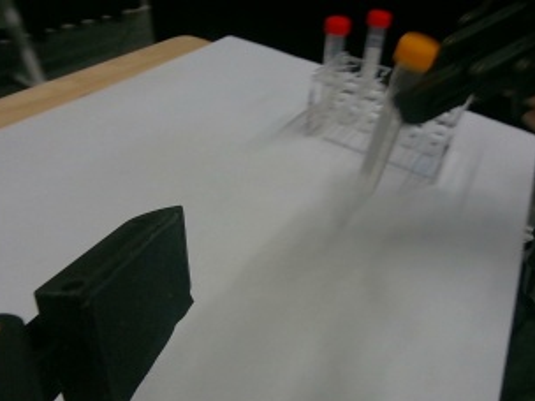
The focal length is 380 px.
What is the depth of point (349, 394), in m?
0.231
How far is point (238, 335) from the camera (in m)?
0.252
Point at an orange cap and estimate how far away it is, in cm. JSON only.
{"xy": [416, 50], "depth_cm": 20.4}
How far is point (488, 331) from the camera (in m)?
0.275
